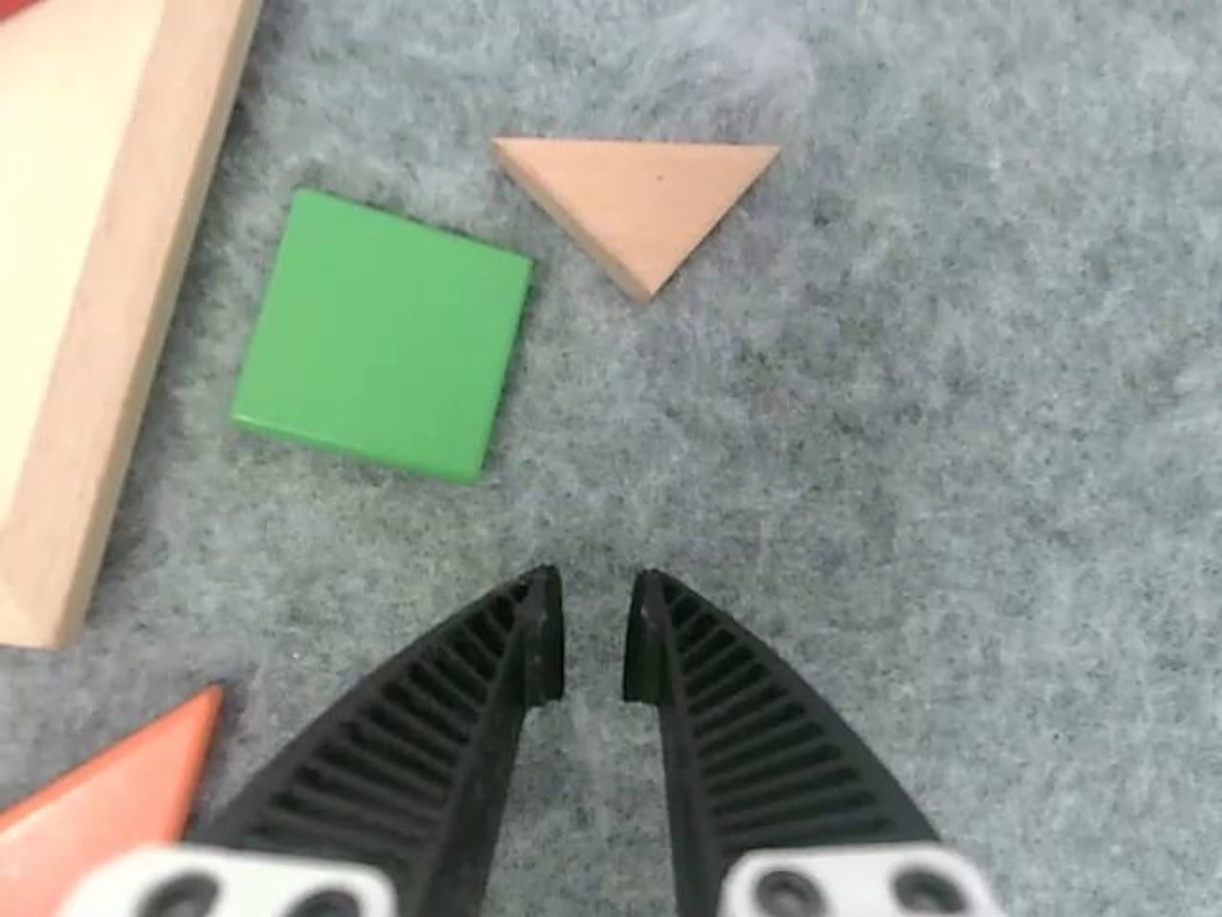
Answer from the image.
**Find the true width of the green square. (in millimetres)**
33

**What's the depth to the tan triangle at x=638, y=205 in millimetres?**
133

